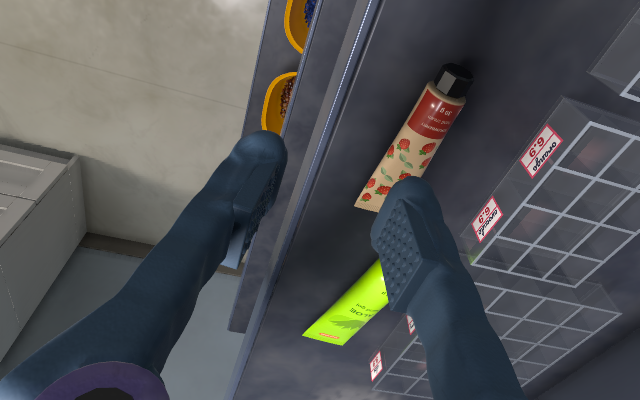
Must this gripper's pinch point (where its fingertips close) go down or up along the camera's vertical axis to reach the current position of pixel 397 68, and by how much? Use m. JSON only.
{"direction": "up", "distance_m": 0.071}

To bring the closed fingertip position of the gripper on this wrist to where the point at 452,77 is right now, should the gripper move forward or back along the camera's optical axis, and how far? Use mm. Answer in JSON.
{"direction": "forward", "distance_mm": 64}

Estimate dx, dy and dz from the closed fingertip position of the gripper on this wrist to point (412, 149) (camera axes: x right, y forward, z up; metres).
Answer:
(0.051, 0.094, 0.027)

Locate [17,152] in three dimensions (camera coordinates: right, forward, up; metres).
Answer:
(-1.086, 1.393, 0.171)

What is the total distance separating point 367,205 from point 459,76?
10.9 centimetres

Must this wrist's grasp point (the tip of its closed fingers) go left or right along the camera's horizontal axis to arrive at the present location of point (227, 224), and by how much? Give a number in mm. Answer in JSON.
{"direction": "left", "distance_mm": 27}

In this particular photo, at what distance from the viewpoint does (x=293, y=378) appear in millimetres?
445

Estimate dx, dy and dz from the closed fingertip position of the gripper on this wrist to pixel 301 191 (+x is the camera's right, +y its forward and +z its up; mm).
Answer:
(-17, 140, 3)

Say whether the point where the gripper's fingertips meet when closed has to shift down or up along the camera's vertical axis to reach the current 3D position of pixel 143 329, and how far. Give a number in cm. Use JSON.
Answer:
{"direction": "down", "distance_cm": 2.4}

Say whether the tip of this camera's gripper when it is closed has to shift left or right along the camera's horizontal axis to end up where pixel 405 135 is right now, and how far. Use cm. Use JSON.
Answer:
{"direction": "right", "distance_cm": 4.6}

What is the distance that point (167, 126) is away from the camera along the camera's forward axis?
1357 mm

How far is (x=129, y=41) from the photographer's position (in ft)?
3.853

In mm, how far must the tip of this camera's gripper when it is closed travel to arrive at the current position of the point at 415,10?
121

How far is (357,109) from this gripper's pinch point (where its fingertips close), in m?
0.112

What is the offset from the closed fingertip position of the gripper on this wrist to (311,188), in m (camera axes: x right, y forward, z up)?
(-0.010, 0.137, 0.005)

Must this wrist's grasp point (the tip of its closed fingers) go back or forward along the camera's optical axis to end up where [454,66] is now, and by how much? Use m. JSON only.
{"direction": "forward", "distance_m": 0.071}

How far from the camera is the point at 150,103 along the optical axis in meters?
1.302

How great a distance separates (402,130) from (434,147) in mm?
21

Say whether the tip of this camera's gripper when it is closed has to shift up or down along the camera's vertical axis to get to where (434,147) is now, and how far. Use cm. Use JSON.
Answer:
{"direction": "up", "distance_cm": 2.8}

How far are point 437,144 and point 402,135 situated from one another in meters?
0.021
